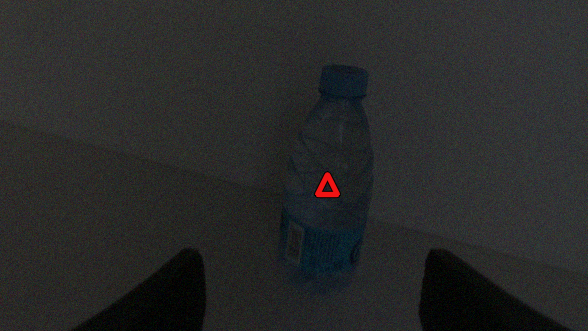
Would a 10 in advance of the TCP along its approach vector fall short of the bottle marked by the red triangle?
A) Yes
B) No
B
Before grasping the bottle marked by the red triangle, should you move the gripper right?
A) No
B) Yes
B
